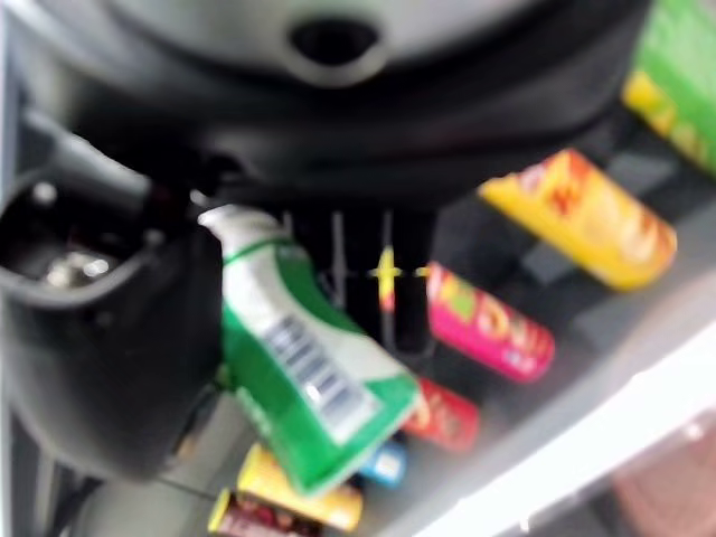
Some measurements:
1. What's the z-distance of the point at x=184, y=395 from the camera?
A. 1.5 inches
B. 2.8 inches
B
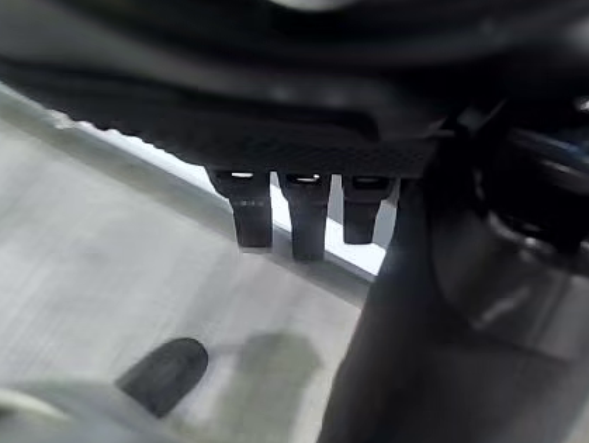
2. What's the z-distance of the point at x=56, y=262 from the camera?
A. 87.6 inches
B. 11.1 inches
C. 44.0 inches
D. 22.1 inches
D
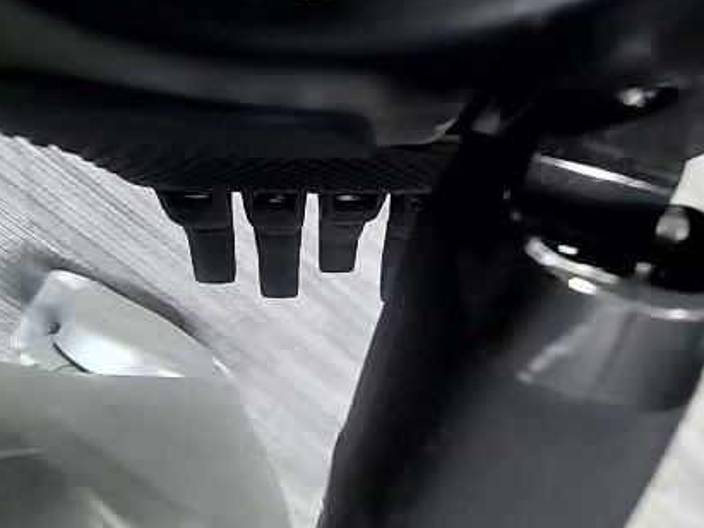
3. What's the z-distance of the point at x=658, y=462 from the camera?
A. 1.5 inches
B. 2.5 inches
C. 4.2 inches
B
